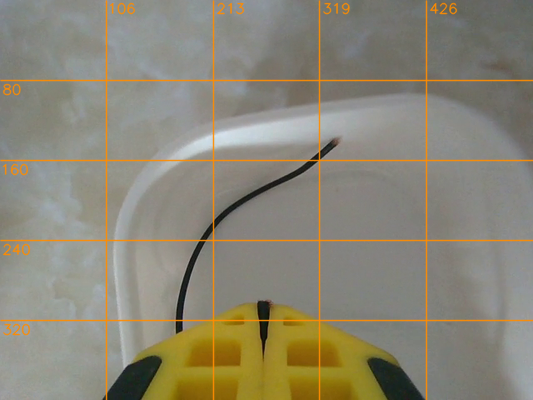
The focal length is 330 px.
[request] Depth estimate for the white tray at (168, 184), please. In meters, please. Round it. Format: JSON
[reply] {"estimate_m": 0.13}
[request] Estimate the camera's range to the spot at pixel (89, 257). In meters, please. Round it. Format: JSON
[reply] {"estimate_m": 0.18}
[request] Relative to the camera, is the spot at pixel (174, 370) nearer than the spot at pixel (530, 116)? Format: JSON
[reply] {"estimate": true}
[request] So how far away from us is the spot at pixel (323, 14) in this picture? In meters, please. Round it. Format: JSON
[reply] {"estimate_m": 0.20}
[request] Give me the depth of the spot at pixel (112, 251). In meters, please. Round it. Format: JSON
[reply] {"estimate_m": 0.18}
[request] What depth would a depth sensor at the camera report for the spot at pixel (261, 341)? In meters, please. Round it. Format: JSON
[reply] {"estimate_m": 0.07}
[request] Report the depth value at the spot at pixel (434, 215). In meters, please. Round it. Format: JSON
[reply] {"estimate_m": 0.18}
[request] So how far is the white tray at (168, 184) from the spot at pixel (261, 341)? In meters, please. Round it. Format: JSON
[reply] {"estimate_m": 0.08}
